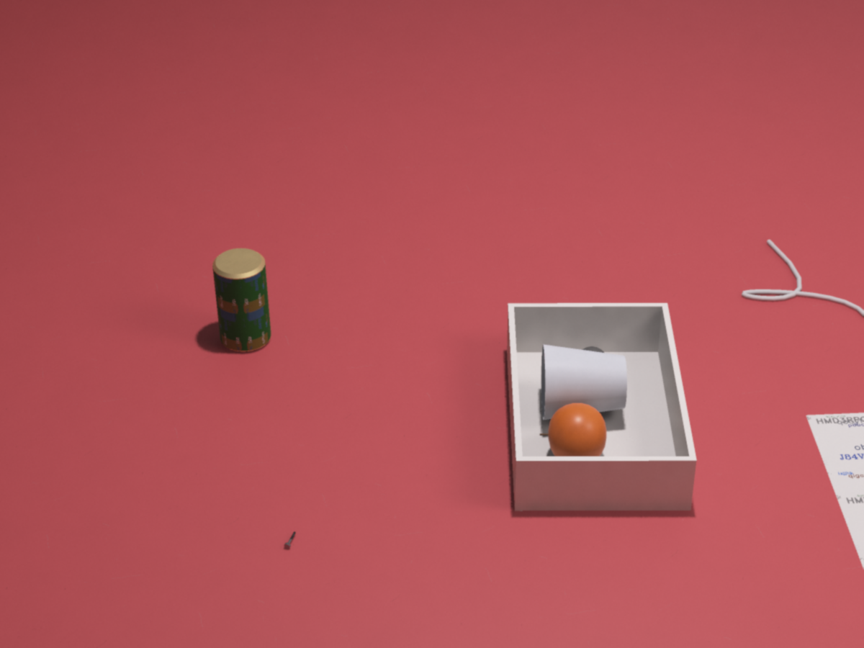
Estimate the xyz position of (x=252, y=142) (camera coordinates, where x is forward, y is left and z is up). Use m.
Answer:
(2.543, 0.278, 0.280)

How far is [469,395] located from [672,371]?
25.3cm

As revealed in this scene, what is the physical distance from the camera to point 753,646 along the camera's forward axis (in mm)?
1700

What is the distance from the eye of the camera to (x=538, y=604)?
1750 mm

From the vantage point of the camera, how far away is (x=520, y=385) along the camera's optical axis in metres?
2.047

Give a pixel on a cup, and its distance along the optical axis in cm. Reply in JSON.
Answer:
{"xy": [582, 379], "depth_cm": 193.9}

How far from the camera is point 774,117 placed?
102.08 inches

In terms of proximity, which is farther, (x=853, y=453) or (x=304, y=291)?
(x=304, y=291)

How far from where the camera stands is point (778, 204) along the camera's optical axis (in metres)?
2.386

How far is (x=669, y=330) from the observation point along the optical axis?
201.7 cm

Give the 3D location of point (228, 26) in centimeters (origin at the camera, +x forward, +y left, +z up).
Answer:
(287.0, 35.5, 52.0)

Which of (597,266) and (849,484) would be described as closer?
(849,484)

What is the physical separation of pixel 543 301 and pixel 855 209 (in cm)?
51.4

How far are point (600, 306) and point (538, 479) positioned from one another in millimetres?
308

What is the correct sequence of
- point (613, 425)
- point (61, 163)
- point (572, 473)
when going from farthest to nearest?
point (61, 163) → point (613, 425) → point (572, 473)

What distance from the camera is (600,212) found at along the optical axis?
2.373 metres

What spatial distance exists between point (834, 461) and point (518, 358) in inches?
16.27

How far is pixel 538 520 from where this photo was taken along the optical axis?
1855 millimetres
